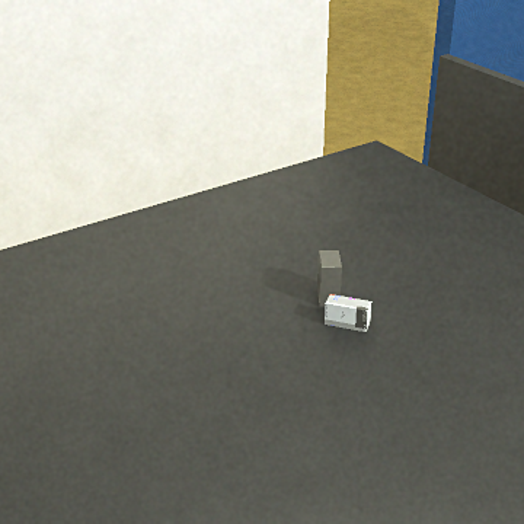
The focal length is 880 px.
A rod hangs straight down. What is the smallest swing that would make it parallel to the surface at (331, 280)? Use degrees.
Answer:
0
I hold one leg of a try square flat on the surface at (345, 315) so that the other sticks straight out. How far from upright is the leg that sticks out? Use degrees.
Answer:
89
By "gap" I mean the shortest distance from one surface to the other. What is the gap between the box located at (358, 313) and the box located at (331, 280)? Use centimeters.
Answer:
2.0
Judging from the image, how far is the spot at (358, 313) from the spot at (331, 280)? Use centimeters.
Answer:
6.1
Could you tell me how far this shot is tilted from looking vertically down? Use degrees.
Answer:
59
